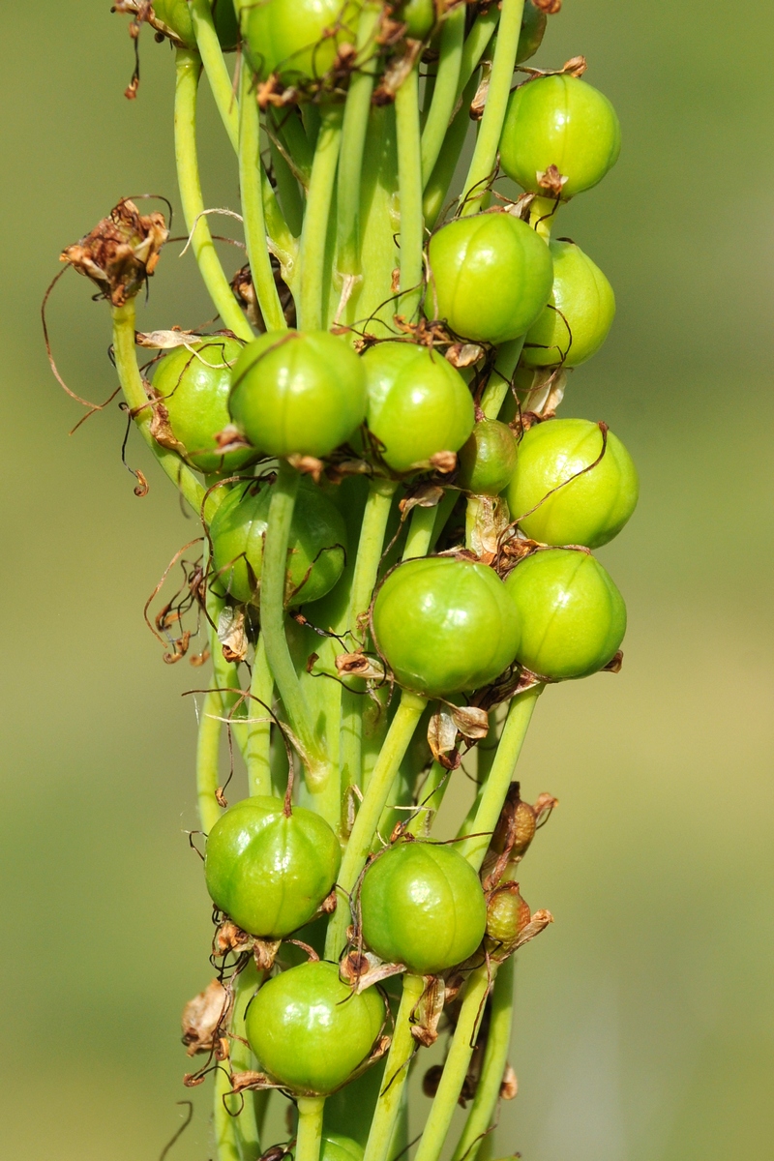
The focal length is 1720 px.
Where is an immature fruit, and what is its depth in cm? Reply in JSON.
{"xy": [444, 625], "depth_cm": 10.9}
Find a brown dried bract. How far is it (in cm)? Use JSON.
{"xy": [120, 251], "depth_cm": 11.8}
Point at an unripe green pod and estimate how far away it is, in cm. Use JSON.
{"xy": [302, 550], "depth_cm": 11.4}
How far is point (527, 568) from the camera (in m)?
0.12
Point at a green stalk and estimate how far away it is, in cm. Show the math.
Position in the image: (193, 195)
Edges: (178, 48), (233, 332)
Size in pixels = √((233 − 178)² + (332 − 48)²) = 289 px
Actual size ≈ 2.1 cm
Distance from the camera = focal length × actual size / size in pixels = 1720 × 2.1 / 289 = 12.5 cm
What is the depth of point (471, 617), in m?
0.11
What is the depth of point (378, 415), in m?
0.11
